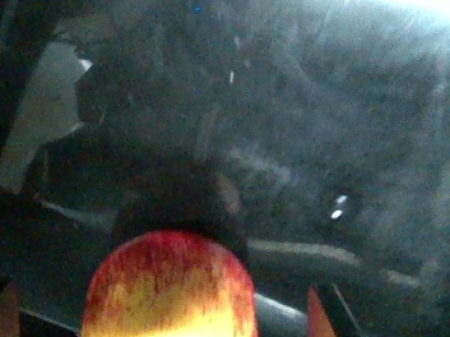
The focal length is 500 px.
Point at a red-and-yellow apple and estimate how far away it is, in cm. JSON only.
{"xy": [167, 332], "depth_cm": 15.3}
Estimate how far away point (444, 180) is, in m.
0.199
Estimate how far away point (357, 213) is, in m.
0.206
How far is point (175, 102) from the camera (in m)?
0.193
